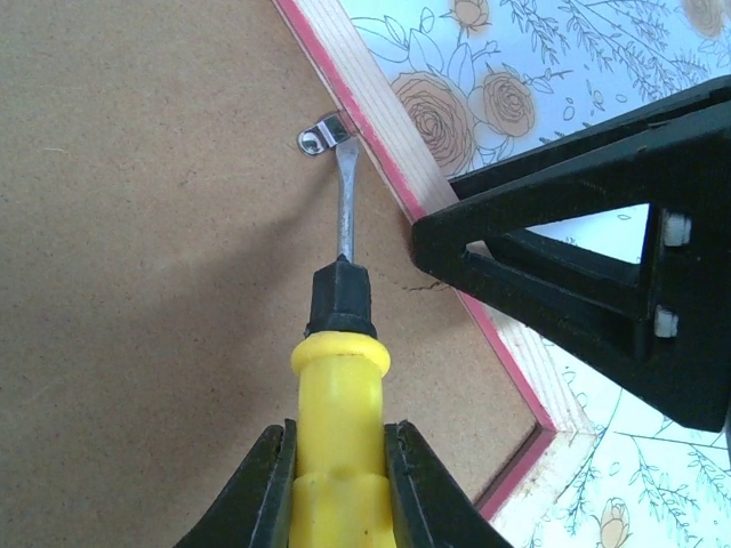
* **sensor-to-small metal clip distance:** 13.9 centimetres
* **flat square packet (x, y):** no flat square packet in this image
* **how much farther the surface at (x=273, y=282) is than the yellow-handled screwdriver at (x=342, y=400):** 3.9 centimetres
